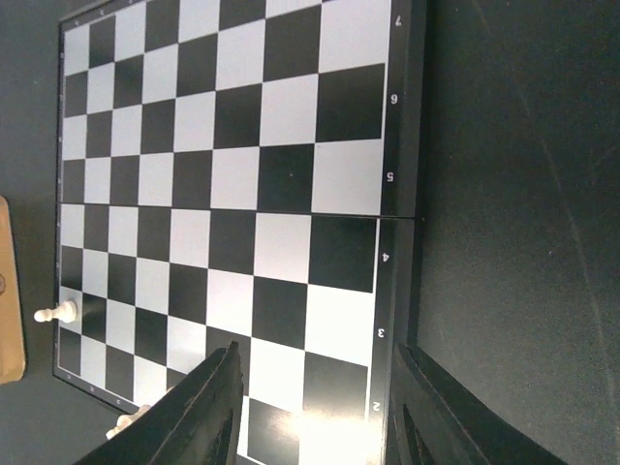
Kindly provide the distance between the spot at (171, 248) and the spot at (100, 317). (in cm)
9.0 centimetres
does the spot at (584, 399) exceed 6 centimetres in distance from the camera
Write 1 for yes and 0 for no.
1
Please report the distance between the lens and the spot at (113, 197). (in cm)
25.1 centimetres
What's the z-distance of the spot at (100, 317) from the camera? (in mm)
261 millimetres
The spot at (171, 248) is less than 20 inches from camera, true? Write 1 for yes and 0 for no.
1
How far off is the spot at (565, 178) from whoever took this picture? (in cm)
13.7 centimetres
